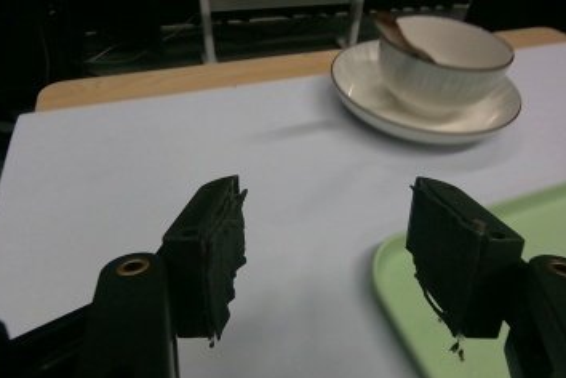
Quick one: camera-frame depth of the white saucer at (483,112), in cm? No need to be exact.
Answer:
32 centimetres.
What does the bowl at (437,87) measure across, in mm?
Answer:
103 millimetres.
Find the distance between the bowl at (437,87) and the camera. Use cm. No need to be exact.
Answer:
28 centimetres.
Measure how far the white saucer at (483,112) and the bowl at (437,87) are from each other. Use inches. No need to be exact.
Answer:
3 inches.
